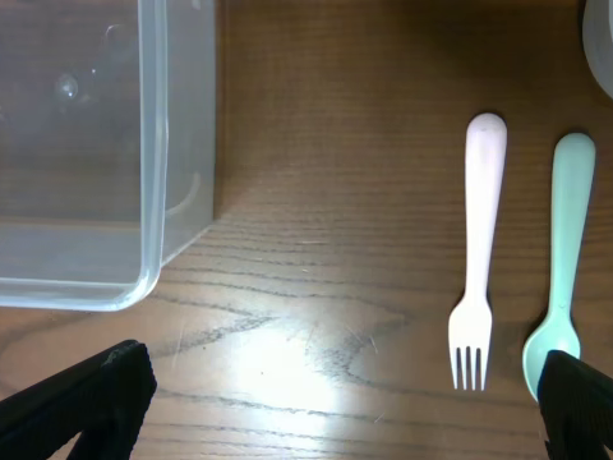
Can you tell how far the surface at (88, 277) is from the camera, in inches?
Close to 10.6 in.
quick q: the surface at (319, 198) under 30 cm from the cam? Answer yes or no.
Yes
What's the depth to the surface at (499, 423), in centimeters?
25.5 cm or so.
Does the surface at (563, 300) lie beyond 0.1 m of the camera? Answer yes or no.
Yes
